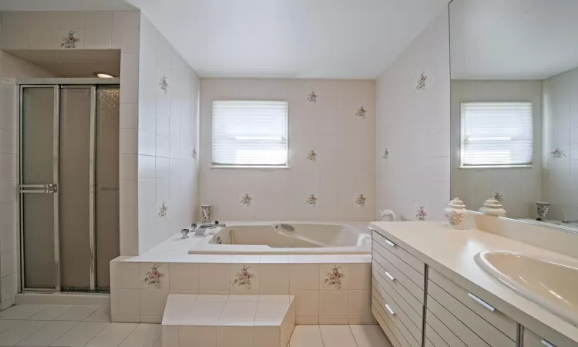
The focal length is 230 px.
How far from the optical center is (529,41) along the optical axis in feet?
3.42

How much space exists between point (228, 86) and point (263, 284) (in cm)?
211

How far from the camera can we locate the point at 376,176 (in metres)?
2.63

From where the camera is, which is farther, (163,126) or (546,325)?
(163,126)

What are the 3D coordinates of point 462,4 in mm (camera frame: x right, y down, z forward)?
(1017, -990, 1364)

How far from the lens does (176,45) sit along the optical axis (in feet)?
6.66

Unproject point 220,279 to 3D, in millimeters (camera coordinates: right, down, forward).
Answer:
(-445, 692, 1521)

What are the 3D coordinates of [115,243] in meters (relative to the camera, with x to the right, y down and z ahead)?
(-1.35, 0.54, 1.81)

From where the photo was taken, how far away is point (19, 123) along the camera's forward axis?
5.78 ft

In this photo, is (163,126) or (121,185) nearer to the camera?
(121,185)

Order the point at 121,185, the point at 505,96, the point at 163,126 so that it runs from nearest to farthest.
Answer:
1. the point at 505,96
2. the point at 121,185
3. the point at 163,126

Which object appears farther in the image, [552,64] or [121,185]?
[121,185]

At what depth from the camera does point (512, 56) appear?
111 centimetres

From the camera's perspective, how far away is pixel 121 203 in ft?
5.24

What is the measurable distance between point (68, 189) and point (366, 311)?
7.78ft

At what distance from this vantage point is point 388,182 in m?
2.35

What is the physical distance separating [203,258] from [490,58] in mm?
2048

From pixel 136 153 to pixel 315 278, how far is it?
1485 millimetres

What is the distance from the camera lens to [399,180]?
2123 millimetres

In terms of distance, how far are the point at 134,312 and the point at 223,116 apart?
194 cm

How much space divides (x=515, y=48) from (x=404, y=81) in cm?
97

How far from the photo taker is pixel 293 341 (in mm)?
1399

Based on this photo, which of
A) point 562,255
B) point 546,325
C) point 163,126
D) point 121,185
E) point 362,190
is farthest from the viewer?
point 362,190
